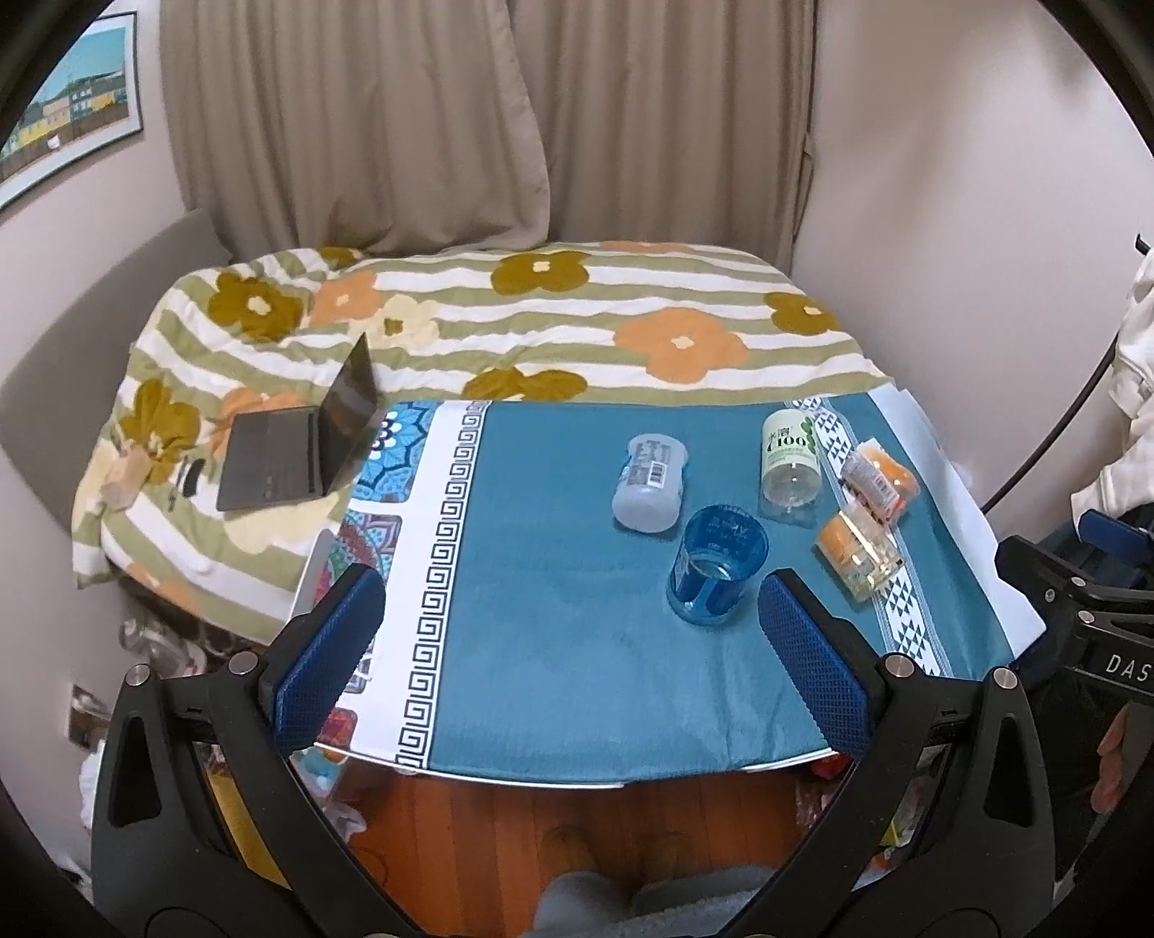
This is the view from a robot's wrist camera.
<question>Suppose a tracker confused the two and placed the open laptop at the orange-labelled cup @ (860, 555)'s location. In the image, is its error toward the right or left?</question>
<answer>right</answer>
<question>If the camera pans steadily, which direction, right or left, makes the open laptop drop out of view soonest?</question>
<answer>right</answer>
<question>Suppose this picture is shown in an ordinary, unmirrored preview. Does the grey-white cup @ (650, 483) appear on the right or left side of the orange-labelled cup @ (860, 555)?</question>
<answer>left</answer>
